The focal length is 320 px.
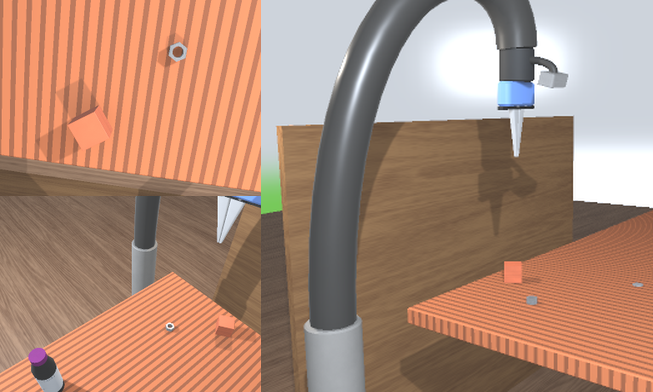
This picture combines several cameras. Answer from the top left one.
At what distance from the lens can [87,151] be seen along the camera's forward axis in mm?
409

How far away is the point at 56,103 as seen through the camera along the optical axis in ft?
1.307

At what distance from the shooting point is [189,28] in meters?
0.370

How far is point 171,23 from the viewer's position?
0.371 metres

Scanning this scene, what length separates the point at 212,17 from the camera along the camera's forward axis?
367mm

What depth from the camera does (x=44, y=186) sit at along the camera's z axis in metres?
1.023

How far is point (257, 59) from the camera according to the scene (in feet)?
1.222

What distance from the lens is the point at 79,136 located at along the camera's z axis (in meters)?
0.367
